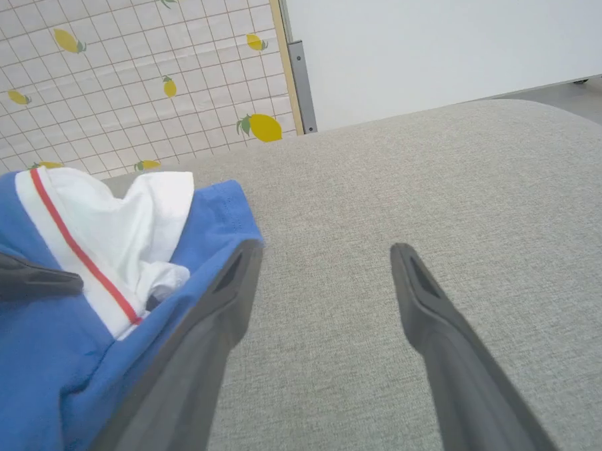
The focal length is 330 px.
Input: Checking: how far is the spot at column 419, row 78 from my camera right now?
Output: Approx. 99.4 cm.
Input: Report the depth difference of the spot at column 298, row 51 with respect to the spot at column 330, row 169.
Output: Approx. 58.0 cm.
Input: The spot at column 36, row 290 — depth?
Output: Approx. 13.9 cm.
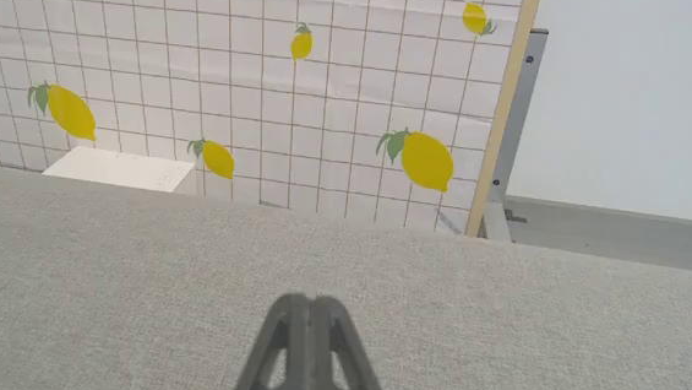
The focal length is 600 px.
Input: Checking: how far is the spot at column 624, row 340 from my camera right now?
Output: Approx. 34.3 cm.
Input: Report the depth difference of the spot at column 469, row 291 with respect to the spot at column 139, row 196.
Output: Approx. -6.2 cm.
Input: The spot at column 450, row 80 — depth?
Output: Approx. 82.6 cm.
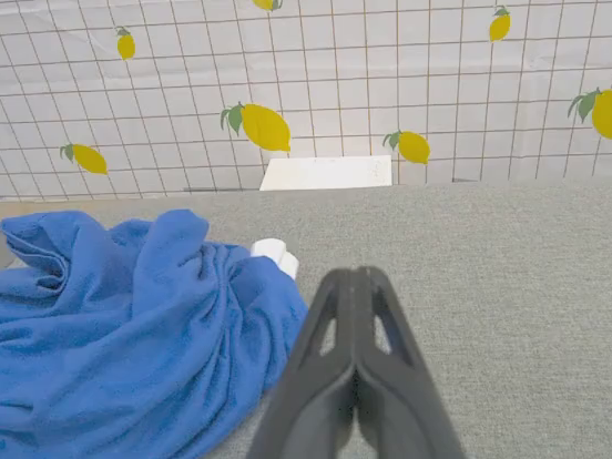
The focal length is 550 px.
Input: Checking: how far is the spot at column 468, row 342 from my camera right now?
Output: Approx. 28.3 cm.
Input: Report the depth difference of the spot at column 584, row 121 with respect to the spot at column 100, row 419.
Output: Approx. 62.9 cm.
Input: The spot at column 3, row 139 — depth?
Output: Approx. 98.2 cm.
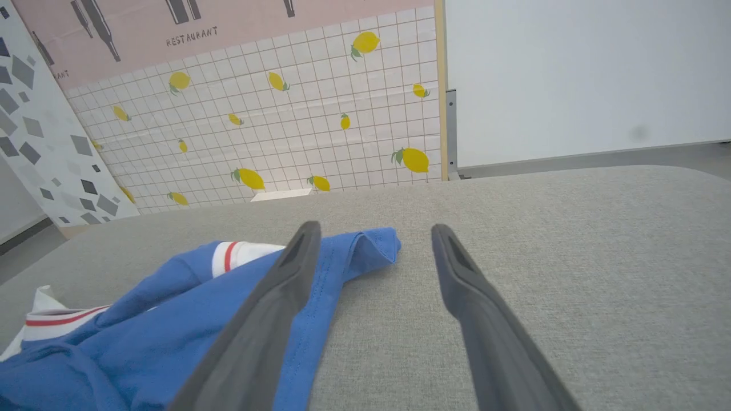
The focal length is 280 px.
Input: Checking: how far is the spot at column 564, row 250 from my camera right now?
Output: Approx. 24.1 cm.
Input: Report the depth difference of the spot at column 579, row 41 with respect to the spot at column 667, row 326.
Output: Approx. 62.5 cm.
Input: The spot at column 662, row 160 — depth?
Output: Approx. 92.4 cm.
